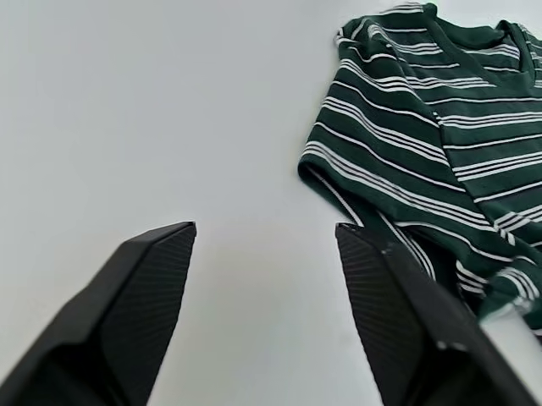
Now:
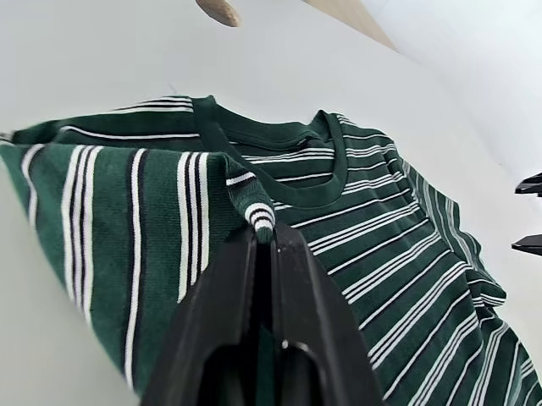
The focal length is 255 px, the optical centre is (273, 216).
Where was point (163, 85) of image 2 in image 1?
out of view
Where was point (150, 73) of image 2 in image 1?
out of view
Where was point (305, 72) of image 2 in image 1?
out of view
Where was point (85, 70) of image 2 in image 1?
out of view
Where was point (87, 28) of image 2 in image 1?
out of view
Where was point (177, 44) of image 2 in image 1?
out of view
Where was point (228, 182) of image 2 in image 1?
moved
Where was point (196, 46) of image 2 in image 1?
out of view
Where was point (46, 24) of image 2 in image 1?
out of view
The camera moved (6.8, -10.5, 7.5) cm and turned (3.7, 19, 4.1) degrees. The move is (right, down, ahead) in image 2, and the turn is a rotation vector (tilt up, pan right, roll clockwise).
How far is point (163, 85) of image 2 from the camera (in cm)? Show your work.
In image 1: out of view, so can't triangulate
Estimated depth: about 17.0 cm
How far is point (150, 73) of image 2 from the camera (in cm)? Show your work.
In image 1: out of view, so can't triangulate
Estimated depth: about 16.9 cm
